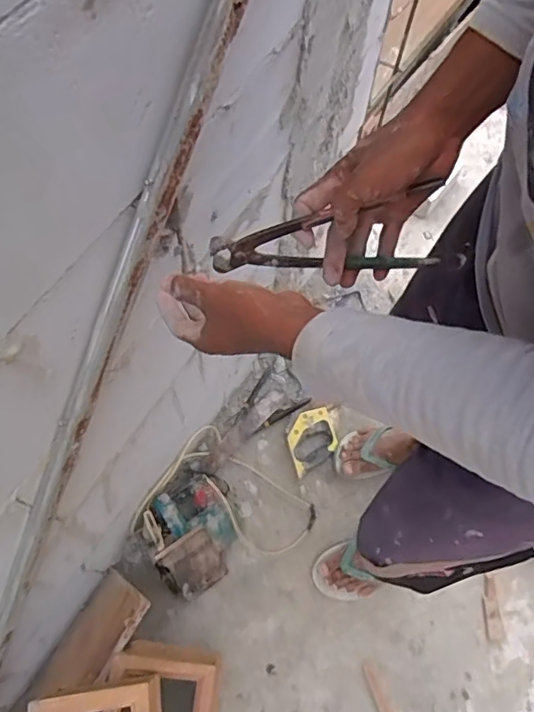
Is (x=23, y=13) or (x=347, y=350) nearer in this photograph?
(x=23, y=13)

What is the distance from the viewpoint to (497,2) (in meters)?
0.394

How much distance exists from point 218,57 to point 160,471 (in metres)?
0.795

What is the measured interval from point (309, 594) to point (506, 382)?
0.950 metres

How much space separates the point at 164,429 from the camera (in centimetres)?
98.1

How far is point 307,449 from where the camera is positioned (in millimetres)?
1252

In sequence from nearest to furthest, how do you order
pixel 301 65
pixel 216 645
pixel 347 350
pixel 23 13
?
pixel 23 13
pixel 347 350
pixel 301 65
pixel 216 645

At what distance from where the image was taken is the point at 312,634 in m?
1.124

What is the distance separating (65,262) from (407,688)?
106.2 centimetres

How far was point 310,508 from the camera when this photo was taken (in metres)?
1.196

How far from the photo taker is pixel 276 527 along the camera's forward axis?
46.34 inches

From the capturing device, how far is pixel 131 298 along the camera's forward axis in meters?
0.561

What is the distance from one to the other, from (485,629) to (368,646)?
24.9cm

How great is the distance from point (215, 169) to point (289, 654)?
3.099 ft

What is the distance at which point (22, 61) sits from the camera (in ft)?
1.108

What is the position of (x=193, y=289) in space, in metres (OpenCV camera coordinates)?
(-0.062, -0.057, 0.470)

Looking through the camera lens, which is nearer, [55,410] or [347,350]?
[347,350]

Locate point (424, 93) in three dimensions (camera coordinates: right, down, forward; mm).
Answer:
(124, -206, 434)

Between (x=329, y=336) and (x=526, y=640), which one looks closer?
(x=329, y=336)

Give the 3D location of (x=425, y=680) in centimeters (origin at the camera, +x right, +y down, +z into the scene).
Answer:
(31.7, 64.9, 110.6)

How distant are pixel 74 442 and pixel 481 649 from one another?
975 mm

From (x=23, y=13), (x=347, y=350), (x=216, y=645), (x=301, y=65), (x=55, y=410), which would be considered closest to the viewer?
(x=23, y=13)

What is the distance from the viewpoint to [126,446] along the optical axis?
2.719 feet
